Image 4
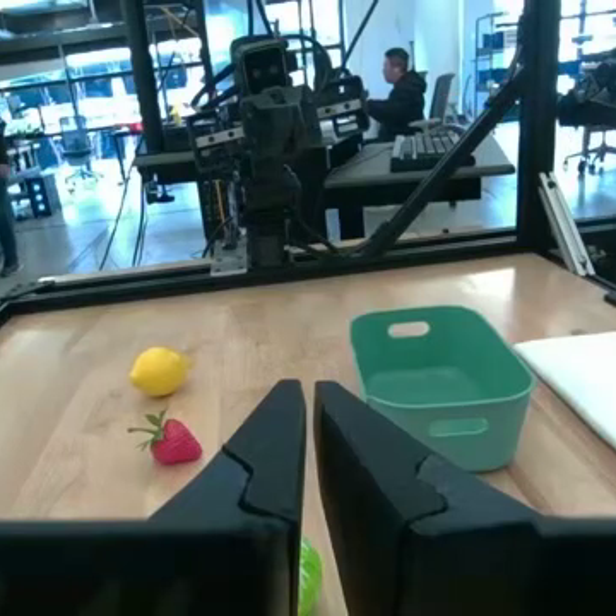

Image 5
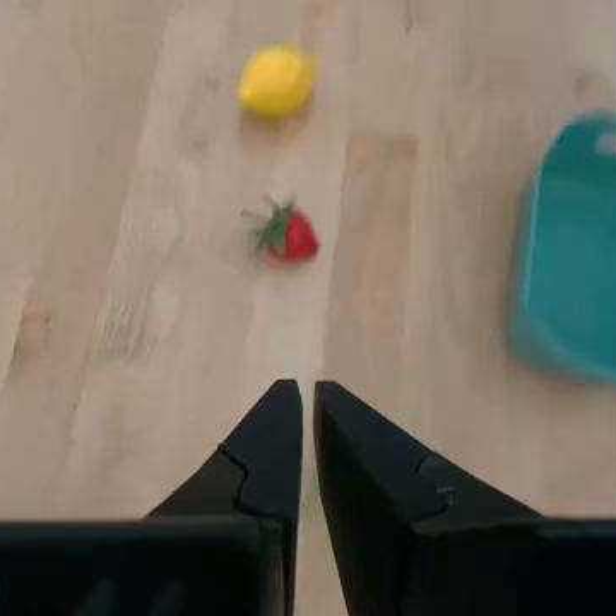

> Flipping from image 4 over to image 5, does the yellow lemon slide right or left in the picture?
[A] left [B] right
[B] right
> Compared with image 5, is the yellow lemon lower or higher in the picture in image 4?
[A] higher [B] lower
[B] lower
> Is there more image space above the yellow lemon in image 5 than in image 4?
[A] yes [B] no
[B] no
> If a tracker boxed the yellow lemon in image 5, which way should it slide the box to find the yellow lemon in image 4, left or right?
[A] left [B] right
[A] left
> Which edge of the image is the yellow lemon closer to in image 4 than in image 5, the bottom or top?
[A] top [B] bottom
[B] bottom
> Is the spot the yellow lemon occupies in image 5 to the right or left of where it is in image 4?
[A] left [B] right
[B] right
